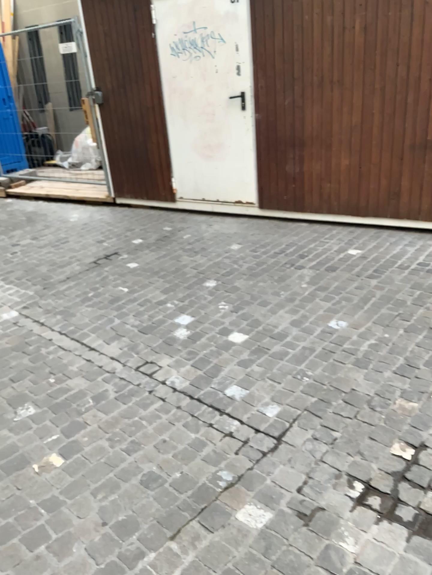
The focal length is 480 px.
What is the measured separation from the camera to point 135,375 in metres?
2.66

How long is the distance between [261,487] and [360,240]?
2.89 m

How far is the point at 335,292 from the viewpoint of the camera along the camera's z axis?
3391 mm

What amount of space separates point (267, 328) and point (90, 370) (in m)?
1.10

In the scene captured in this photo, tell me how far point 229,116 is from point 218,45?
65 cm

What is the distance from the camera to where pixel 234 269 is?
3893 millimetres

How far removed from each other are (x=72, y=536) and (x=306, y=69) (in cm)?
393

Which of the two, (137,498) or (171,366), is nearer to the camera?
(137,498)

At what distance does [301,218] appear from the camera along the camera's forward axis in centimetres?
483

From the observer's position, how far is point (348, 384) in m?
2.44

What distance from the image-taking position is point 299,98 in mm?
4312

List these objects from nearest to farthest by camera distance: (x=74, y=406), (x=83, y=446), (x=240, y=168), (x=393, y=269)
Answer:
(x=83, y=446) → (x=74, y=406) → (x=393, y=269) → (x=240, y=168)

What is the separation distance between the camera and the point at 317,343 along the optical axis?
2809 millimetres

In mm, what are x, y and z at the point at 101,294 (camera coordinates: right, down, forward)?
(-871, 100, 3680)

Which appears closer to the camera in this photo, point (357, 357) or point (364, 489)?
point (364, 489)

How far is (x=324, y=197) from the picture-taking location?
4586 mm

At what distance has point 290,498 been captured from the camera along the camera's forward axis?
1.82m

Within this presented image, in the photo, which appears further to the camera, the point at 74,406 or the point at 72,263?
the point at 72,263

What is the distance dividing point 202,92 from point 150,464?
381 centimetres

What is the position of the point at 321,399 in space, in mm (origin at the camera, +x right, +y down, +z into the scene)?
(521, 580, 2346)

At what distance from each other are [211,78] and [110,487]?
3.92 metres

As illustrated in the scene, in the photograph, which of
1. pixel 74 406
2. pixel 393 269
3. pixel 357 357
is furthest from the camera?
pixel 393 269

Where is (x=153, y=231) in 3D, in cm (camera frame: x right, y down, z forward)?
(-64, -51, 493)
